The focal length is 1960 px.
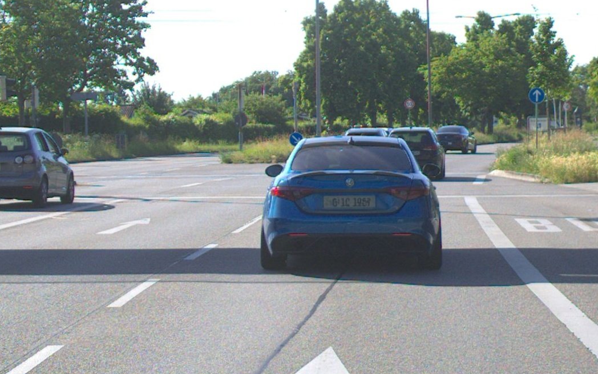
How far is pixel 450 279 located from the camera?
19.0 meters

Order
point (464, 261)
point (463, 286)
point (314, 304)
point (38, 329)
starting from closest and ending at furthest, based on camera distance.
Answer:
point (38, 329), point (314, 304), point (463, 286), point (464, 261)

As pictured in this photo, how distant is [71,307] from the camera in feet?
54.0

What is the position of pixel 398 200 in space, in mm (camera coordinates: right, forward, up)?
(975, 19200, -136)

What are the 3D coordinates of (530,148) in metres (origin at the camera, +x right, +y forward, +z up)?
(6.92, 58.10, 1.15)

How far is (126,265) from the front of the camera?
21251mm

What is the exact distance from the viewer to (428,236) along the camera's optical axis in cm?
1913

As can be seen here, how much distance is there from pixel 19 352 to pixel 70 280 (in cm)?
592

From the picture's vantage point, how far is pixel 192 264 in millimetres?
21175

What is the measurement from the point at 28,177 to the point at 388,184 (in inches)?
770

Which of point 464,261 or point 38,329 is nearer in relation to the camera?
point 38,329

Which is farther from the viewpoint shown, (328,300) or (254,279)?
(254,279)

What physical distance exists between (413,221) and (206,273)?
230cm

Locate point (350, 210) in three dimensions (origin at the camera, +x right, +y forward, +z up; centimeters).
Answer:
(50, 1915, -23)

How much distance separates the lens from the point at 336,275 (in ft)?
63.6

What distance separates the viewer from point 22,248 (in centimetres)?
2472

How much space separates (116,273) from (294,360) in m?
7.68

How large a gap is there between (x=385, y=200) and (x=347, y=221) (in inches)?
18.8

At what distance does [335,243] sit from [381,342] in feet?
17.4

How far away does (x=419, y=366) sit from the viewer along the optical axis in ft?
41.1

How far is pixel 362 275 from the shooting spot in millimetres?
19418

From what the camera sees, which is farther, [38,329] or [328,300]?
[328,300]

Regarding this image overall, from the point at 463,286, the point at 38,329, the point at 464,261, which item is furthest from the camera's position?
the point at 464,261
